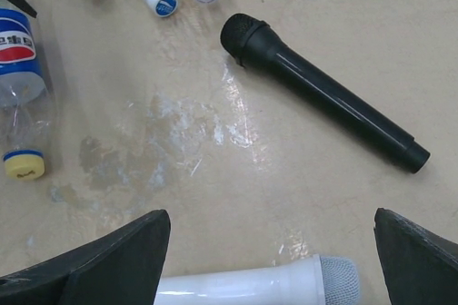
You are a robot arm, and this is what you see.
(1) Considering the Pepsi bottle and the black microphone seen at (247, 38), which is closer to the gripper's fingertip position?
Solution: the black microphone
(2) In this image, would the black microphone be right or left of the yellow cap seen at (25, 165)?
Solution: right
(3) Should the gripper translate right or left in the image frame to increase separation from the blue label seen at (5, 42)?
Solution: right
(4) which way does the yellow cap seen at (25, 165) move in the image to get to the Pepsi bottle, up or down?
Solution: up
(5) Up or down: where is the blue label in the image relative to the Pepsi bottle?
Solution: up
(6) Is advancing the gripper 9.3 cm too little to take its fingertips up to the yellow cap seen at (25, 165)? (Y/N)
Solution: Y
